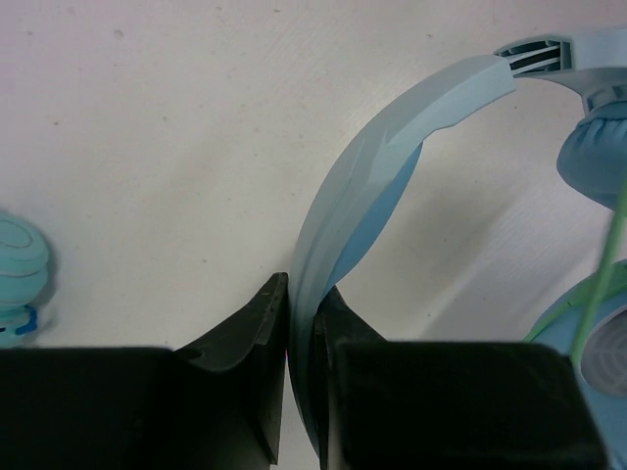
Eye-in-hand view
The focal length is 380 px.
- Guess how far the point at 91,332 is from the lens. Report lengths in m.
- roughly 0.361m
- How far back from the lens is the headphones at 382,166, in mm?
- roughly 102mm
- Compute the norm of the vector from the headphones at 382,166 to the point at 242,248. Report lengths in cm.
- roughly 25.6cm
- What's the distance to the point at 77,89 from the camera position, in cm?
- roughly 33.8cm
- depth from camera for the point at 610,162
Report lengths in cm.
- roughly 12.7cm
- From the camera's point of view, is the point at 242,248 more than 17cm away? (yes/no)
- yes
